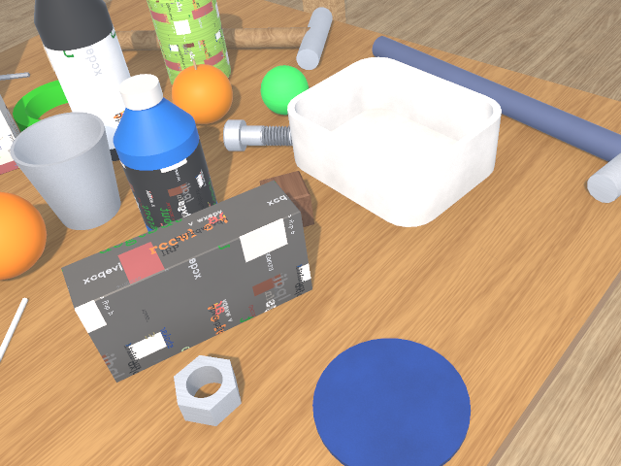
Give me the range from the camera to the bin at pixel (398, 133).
about 61.4cm
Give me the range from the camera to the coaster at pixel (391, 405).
about 39.9cm
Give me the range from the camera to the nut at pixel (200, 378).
about 42.2cm
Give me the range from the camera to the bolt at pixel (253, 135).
about 60.6cm
